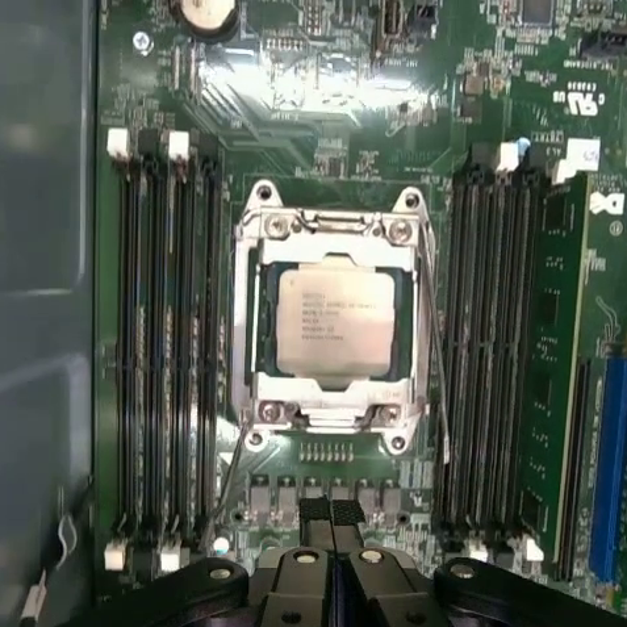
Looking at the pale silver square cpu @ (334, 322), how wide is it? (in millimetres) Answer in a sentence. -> For the pale silver square cpu @ (334, 322), the width is 45 millimetres.
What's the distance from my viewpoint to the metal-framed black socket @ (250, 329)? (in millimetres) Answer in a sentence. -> In this image, the depth of the metal-framed black socket @ (250, 329) is roughly 199 millimetres.
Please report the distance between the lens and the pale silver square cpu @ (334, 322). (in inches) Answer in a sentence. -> Seen from the camera, the pale silver square cpu @ (334, 322) lies at a depth of 7.7 inches.
